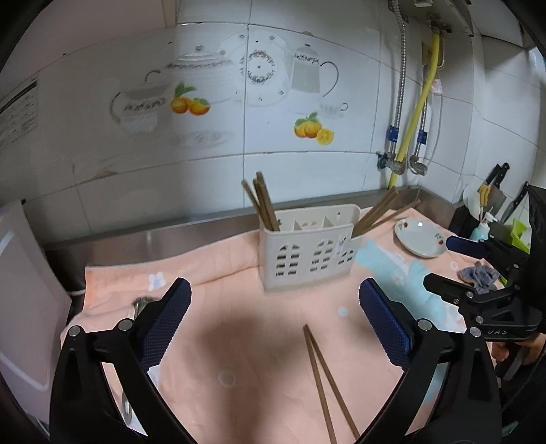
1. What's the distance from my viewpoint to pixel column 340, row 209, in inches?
about 15in
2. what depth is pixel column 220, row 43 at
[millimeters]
about 243mm
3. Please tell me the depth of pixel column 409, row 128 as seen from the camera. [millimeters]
about 456mm
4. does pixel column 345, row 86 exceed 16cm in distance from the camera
yes
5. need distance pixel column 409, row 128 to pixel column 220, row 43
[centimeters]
about 51cm
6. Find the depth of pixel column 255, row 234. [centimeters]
about 41cm
